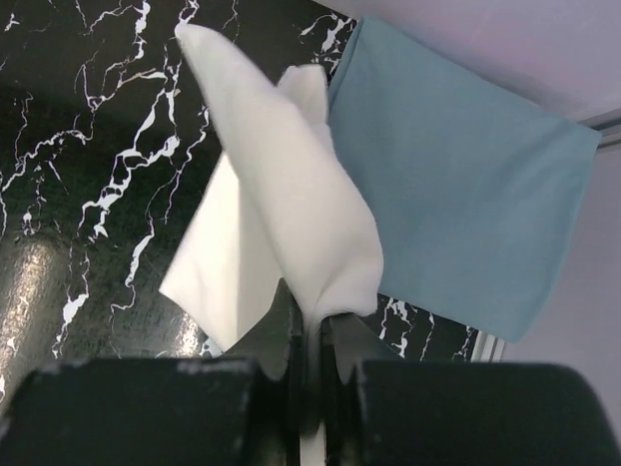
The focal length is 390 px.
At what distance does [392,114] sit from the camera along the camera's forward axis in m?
0.330

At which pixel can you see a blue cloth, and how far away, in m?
(463, 213), 0.328 m

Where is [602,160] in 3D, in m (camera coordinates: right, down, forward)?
(0.315, -0.079, 0.412)

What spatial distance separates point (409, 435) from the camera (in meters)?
0.030

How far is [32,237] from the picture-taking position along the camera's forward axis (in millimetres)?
330

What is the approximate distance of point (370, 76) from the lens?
1.086 feet

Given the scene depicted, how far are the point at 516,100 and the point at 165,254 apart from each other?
0.350 metres

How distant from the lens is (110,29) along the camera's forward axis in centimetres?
34.5

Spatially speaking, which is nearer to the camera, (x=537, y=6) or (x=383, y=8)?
(x=537, y=6)

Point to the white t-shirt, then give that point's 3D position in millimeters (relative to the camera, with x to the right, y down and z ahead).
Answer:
(285, 182), at (-8, -17, 132)

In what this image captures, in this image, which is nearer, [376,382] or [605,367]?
[376,382]

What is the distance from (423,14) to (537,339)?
351 millimetres

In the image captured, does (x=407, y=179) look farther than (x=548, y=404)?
Yes

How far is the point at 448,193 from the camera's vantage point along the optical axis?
0.328m

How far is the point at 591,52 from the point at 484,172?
13.7 centimetres

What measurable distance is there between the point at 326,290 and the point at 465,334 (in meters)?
0.352

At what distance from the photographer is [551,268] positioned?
34.5 centimetres

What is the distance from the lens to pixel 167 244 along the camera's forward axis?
0.351m

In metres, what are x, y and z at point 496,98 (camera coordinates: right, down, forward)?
(0.168, -0.122, 0.349)
